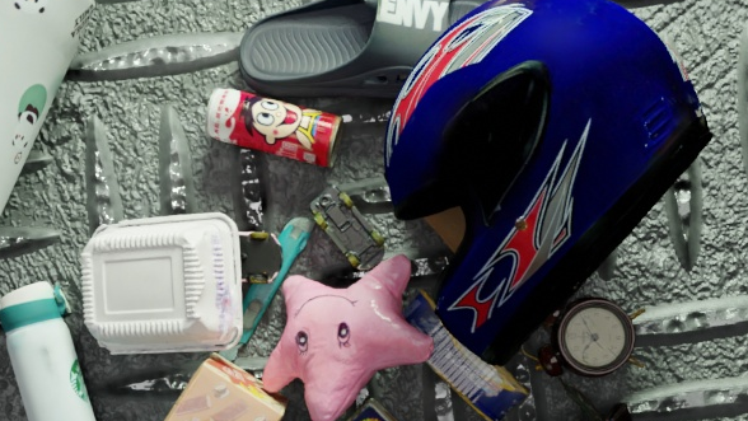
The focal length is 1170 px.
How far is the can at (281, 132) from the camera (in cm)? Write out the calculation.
Edges: (206, 108), (336, 142)
Physical span ≈ 13.5 cm
Span in pixels = √((336 − 206)² + (142 − 108)²) = 134 px
Distance from the camera = focal length × physical span ÷ span in pixels = 1170 × 13.5 ÷ 134 = 117.9 cm
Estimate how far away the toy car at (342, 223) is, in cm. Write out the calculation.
Edges: (320, 194), (378, 263)
Physical span ≈ 9.2 cm
Span in pixels = √((378 − 320)² + (263 − 194)²) = 90 px
Distance from the camera = focal length × physical span ÷ span in pixels = 1170 × 9.2 ÷ 90 = 119.6 cm
